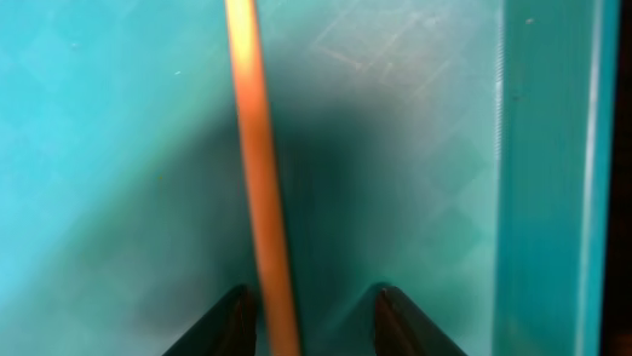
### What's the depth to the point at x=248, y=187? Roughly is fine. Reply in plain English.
The distance between the lens and the point at x=248, y=187 is 95 millimetres.

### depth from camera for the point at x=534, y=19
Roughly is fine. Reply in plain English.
The estimated depth of the point at x=534, y=19 from the camera is 86 millimetres.

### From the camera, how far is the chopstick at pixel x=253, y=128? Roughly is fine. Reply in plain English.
The camera is separated from the chopstick at pixel x=253, y=128 by 92 millimetres.

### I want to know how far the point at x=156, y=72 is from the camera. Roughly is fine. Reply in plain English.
Along the camera's viewing axis, the point at x=156, y=72 is 94 millimetres out.

